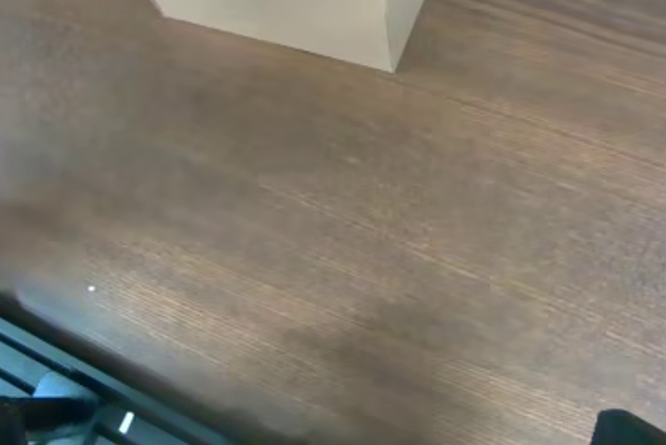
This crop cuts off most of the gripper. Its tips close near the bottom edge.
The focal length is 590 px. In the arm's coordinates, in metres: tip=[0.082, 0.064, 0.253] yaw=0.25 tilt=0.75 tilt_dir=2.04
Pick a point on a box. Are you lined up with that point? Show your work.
Box: pixel (334, 8)
Where the gripper would land, going straight down: (400, 408)
Gap right in the picture ≈ -0.029 m
Gap up in the picture ≈ 0.235 m
Picture right, in the arm's axes = (cos(yaw), sin(yaw)) = (cos(0.25), sin(0.25)) = (0.969, 0.247)
Picture up, in the arm's axes = (-sin(yaw), cos(yaw)) = (-0.247, 0.969)
Move = gap right · picture right + gap up · picture up = -0.029 · (0.969, 0.247) + 0.235 · (-0.247, 0.969) = (-0.086, 0.221) m
New position = tip + move = (0.082, 0.064) + (-0.086, 0.221) = (-0.004, 0.285) m
Distance to move = √((-0.086)² + 0.221²) = 0.237 m
Lined up (within 0.02 m)? 0.237 ≥ 0.02, so no
